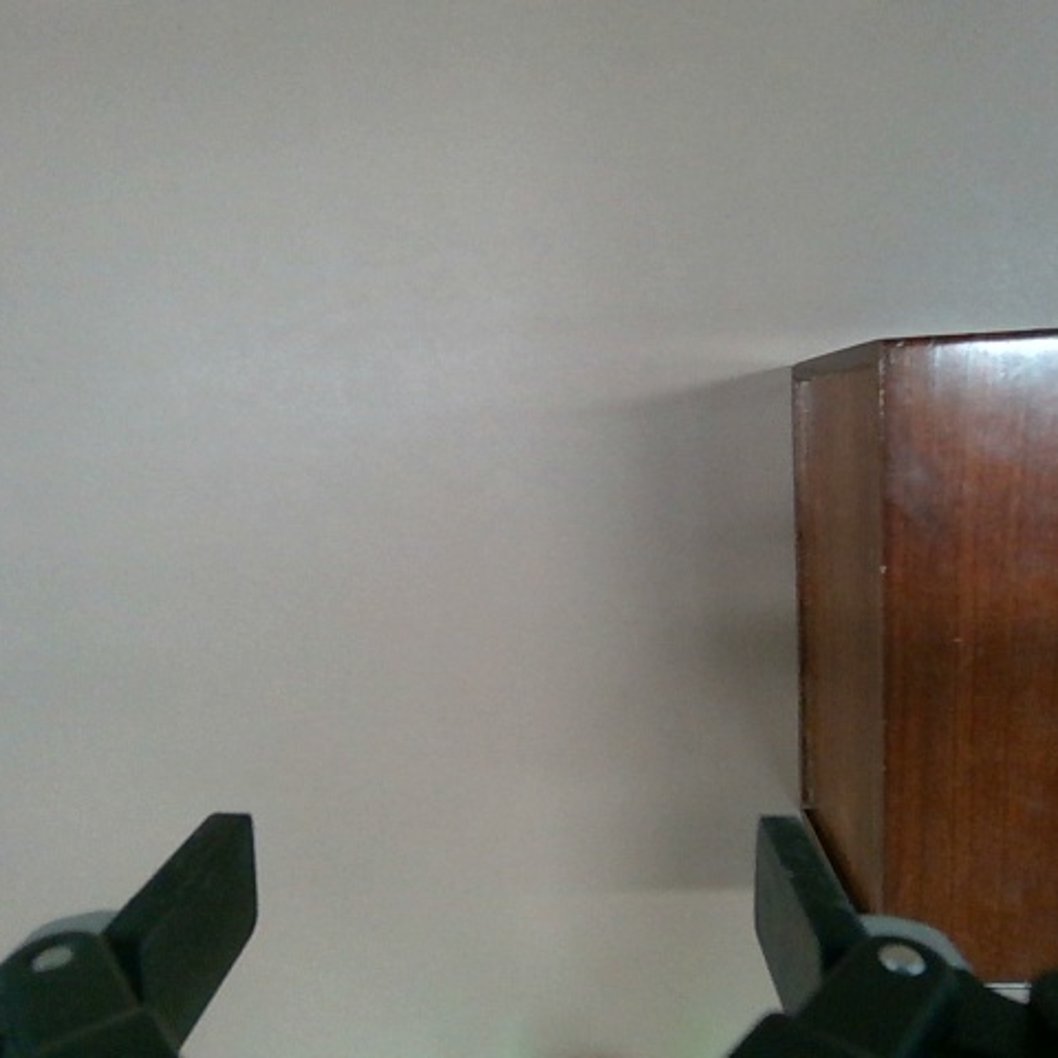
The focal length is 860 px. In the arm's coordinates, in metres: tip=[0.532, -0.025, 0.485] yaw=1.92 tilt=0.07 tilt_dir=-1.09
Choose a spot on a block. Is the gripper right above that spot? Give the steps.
Block: pixel (1028, 505)
Going straight down, the gripper lands at: (592, 557)
Gap right in the picture ≈ 0.223 m
Gap up in the picture ≈ 0.048 m
Picture right, in the arm's axes = (cos(yaw), sin(yaw)) = (cos(1.92), sin(1.92)) = (-0.342, 0.940)
Picture up, in the arm's axes = (-sin(yaw), cos(yaw)) = (-0.940, -0.342)
Move = gap right × picture right + gap up × picture up = 0.223 × (-0.342, 0.940) + 0.048 × (-0.940, -0.342) = (-0.121, 0.193) m
Target = tip + move = (0.532, -0.025) + (-0.121, 0.193) = (0.411, 0.168) m
Length of the move = √((-0.121)² + 0.193²) = 0.228 m
Lined up (within 0.02 m)? 0.228 ≥ 0.02, so no
